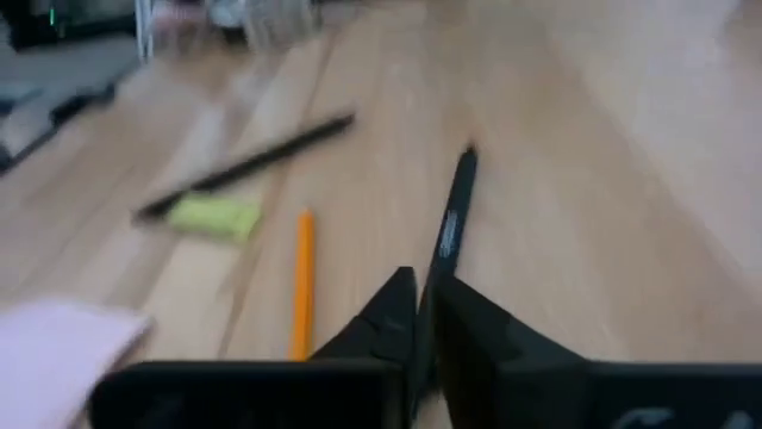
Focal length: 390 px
[INFO] the thin black pen at pixel (450, 224) L/R of the fingertips: Right
[INFO] the thin black pen at pixel (450, 224) forward offset from the jaw tips along the gripper's pointing direction: 6.5 cm
